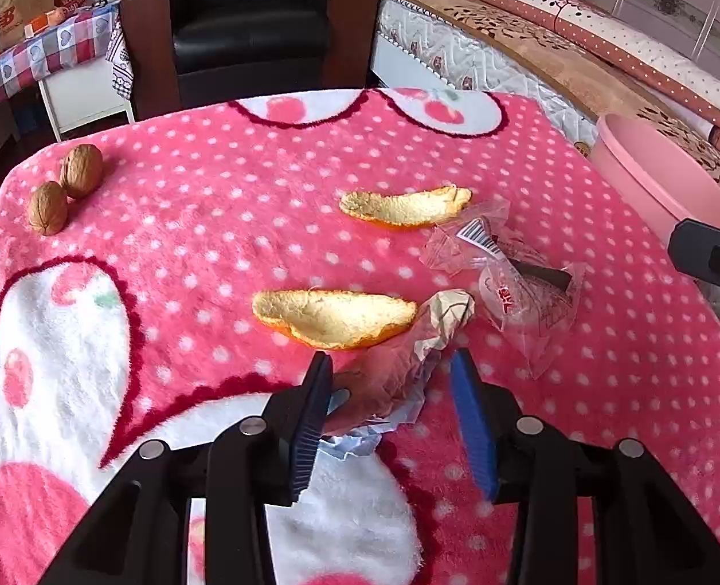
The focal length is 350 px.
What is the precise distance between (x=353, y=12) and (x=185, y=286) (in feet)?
4.094

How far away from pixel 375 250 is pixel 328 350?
0.063m

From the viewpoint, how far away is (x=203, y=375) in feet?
0.444

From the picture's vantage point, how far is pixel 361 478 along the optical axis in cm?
11.9

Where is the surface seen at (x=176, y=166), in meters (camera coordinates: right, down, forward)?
(-0.125, -0.082, 0.204)

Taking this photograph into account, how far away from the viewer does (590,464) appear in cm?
6.4

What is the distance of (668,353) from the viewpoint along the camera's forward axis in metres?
0.155

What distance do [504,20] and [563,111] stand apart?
15.22 inches

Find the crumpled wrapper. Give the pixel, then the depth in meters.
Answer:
(390, 377), 0.120 meters

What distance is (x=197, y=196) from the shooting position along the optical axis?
0.191 m

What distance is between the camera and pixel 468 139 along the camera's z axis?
0.254 m

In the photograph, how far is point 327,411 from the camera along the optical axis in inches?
4.30

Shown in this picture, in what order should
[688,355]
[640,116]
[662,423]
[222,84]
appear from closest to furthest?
[662,423]
[688,355]
[640,116]
[222,84]

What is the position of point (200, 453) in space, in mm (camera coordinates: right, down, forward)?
(-41, 41, 76)

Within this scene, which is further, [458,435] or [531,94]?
[531,94]

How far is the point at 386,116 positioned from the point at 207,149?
140 millimetres

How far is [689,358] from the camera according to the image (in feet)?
0.497

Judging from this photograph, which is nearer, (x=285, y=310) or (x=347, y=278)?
(x=285, y=310)

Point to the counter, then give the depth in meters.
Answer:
(648,384), 0.144 meters
